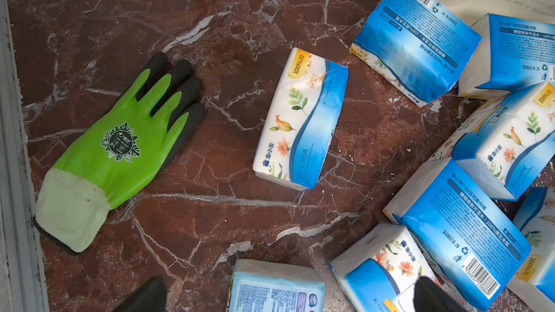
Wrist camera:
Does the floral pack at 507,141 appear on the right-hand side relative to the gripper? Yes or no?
yes
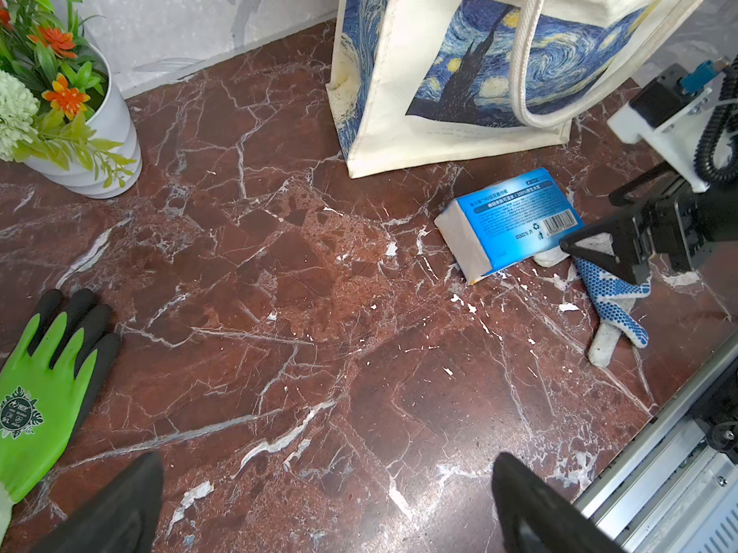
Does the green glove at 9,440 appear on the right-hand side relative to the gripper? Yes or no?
no
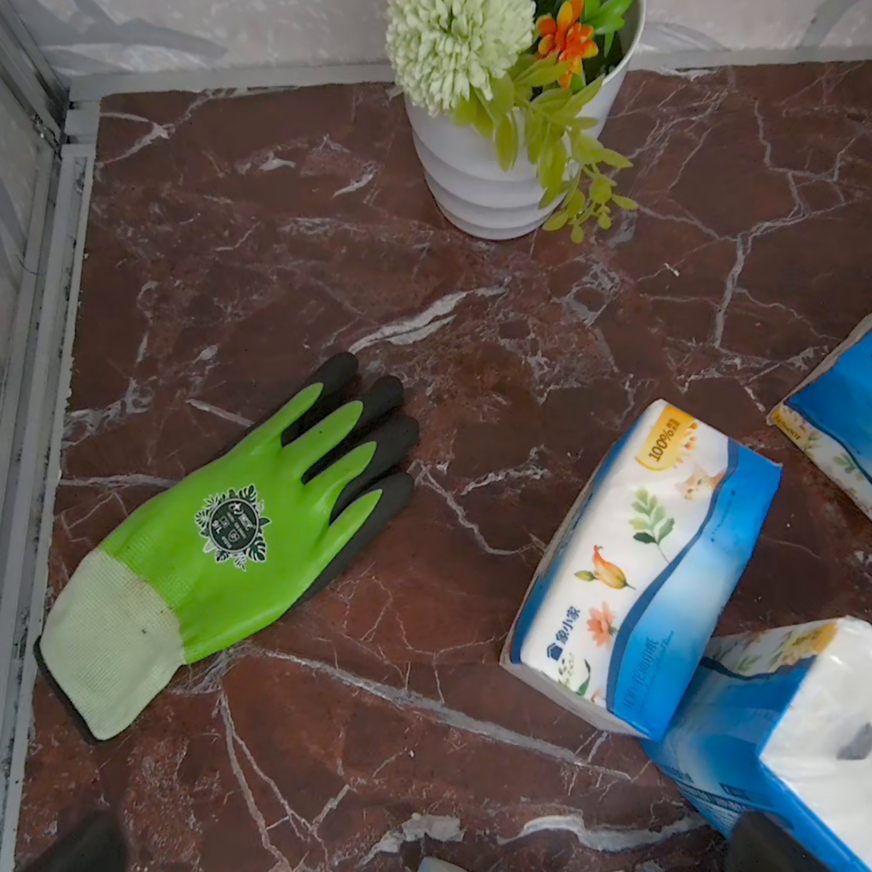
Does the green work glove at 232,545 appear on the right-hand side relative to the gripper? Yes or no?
no
